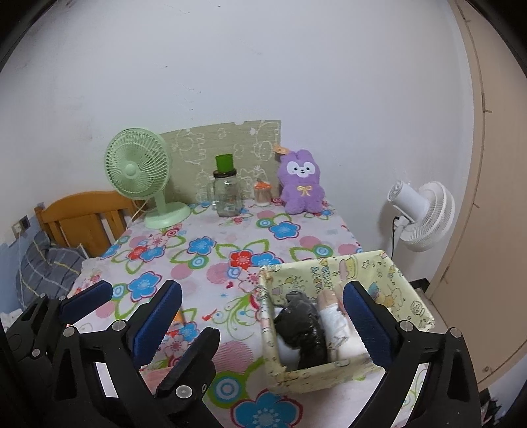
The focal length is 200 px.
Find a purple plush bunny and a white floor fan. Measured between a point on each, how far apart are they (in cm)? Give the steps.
Purple plush bunny: at (299, 173), depth: about 59.9 cm
White floor fan: at (427, 208), depth: about 55.1 cm
Difference across the image: about 49.3 cm
Depth difference = 59.9 - 55.1 = 4.8 cm
Total distance = sqrt(difference across the image^2 + depth difference^2) = sqrt(49.3^2 + 4.8^2) = 49.5 cm
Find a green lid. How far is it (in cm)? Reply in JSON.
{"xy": [224, 161], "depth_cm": 55.1}
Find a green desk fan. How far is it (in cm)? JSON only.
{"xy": [138, 159], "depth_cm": 43.8}
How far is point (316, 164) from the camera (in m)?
0.627
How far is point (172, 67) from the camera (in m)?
0.492
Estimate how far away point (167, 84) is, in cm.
52.3
